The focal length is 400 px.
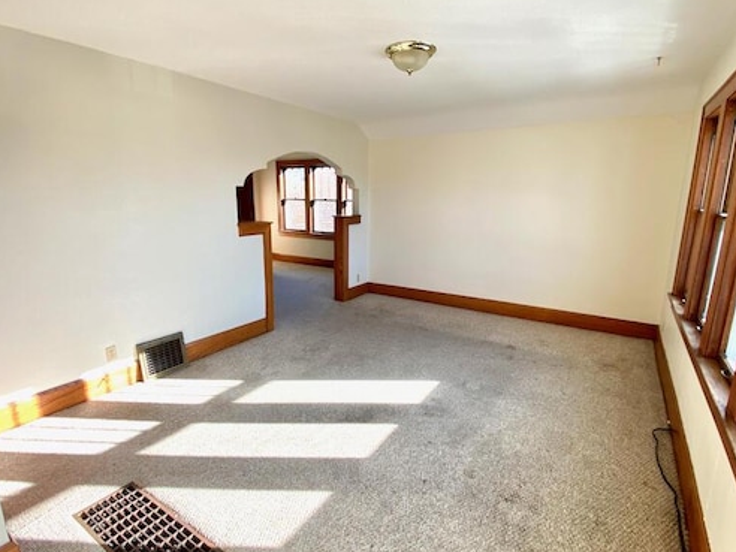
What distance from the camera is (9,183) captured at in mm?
2253

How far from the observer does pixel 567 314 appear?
4.31 m

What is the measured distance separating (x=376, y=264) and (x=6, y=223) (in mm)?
3981

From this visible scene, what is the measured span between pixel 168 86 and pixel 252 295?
1867mm

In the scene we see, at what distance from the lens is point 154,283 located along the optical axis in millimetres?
3044

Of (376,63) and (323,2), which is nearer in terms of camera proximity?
(323,2)

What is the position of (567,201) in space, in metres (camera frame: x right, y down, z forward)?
(2.07, -0.78, 4.16)

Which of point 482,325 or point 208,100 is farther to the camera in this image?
point 482,325

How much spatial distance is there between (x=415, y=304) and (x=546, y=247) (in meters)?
1.69

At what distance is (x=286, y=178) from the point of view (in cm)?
769

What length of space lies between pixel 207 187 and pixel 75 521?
238 centimetres

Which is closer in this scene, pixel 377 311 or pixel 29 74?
pixel 29 74

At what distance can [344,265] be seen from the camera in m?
5.25

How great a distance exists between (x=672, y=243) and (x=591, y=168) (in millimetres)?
999

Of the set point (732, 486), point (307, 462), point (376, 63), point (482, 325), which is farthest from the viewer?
point (482, 325)

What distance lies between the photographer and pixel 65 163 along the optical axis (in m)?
2.46

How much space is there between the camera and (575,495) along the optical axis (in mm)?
1895

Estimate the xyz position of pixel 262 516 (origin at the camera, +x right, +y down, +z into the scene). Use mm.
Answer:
(-460, 1050, 1770)

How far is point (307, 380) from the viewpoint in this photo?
10.1ft

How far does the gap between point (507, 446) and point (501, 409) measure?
42 cm

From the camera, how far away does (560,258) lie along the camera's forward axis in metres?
4.29

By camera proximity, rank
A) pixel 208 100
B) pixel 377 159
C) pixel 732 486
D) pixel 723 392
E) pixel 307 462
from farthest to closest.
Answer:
pixel 377 159, pixel 208 100, pixel 307 462, pixel 723 392, pixel 732 486

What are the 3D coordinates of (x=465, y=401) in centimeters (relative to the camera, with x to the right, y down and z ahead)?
(67, 86, 277)
